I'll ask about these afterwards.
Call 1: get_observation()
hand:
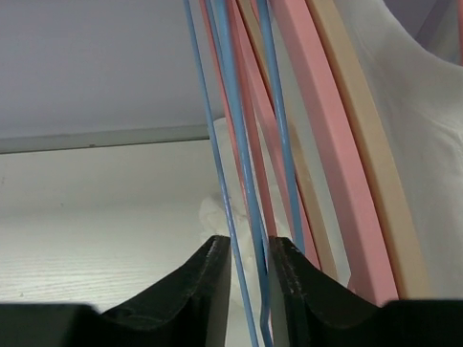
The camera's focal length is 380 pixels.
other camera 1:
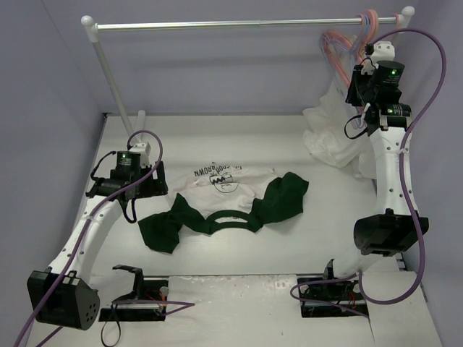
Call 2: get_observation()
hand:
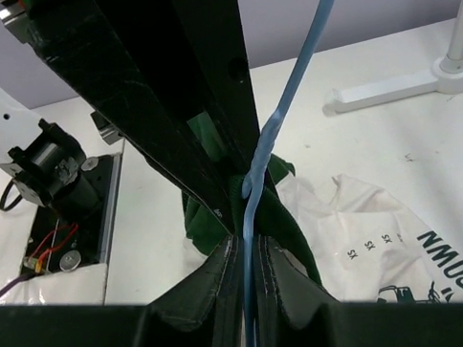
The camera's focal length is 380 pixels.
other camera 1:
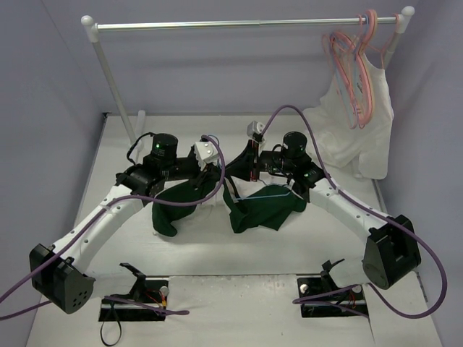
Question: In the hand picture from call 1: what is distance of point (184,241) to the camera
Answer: The distance between the lens and point (184,241) is 53.4 centimetres.

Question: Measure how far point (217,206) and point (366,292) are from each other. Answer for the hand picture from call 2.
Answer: Measured in 3D, the distance from point (217,206) to point (366,292) is 29.3 centimetres.

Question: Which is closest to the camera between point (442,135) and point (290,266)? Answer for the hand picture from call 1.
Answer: Comparing point (442,135) with point (290,266), the nearer to the camera is point (290,266).

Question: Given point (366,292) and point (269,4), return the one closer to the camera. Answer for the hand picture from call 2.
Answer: Comparing how far point (366,292) and point (269,4) are from the camera, the nearer is point (366,292).

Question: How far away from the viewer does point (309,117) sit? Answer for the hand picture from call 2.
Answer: From the look of it, point (309,117) is 58.0 centimetres from the camera.

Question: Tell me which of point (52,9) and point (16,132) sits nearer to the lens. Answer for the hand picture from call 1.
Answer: Comparing how far point (52,9) and point (16,132) are from the camera, the nearer is point (52,9).

